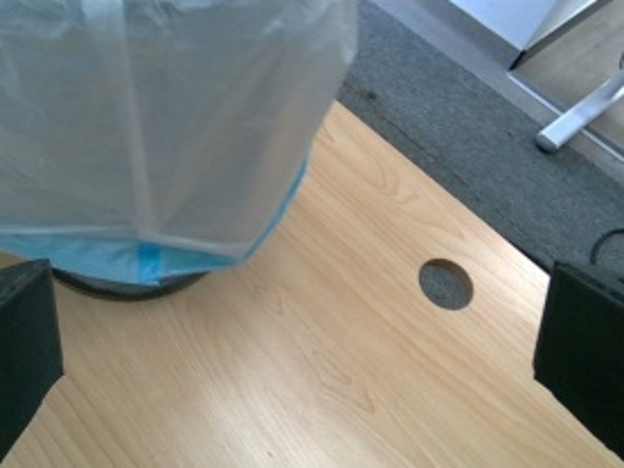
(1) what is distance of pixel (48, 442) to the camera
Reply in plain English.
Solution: Roughly 299 millimetres.
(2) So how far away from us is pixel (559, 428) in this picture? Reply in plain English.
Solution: Estimated at 390 millimetres.
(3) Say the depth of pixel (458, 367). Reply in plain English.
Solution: Somewhere near 397 millimetres.
